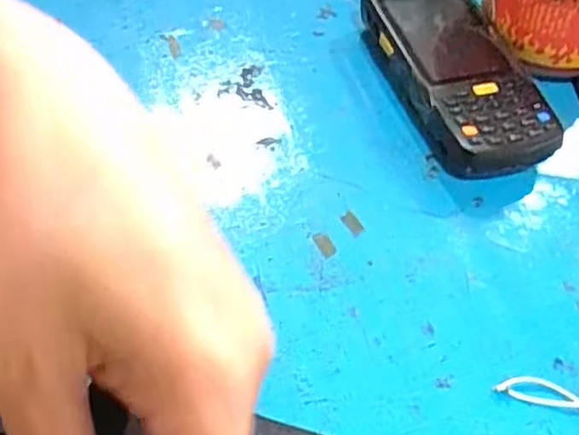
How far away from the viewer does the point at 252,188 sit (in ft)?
1.120

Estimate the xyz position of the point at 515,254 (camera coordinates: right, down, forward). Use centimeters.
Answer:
(11.7, 2.0, 34.0)

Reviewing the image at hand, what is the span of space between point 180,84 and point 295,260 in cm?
14.3

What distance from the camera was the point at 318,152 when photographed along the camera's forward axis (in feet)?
1.204

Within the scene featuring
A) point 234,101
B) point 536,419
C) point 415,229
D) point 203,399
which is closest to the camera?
point 203,399

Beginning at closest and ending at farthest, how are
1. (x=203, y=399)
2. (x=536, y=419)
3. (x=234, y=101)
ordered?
(x=203, y=399), (x=536, y=419), (x=234, y=101)

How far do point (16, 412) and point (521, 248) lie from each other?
0.275 m

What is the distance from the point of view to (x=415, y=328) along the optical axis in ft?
0.999

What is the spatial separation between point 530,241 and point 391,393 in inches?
4.81

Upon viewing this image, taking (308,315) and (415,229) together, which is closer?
(308,315)

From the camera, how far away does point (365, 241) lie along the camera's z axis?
1.081ft

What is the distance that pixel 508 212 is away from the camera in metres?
0.356

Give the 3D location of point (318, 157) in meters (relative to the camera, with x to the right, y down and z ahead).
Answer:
(0.016, -0.034, 0.365)

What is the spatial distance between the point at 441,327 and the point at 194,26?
24.8 centimetres

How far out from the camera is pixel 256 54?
407mm

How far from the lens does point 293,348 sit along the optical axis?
29.1 cm

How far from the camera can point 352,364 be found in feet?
0.953

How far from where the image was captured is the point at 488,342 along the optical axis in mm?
304

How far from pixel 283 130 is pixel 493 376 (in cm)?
17.4

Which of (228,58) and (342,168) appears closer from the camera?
(342,168)

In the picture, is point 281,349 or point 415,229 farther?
point 415,229

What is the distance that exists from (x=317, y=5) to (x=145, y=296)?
354 mm

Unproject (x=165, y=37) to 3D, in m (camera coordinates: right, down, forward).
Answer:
(-0.080, -0.115, 0.411)
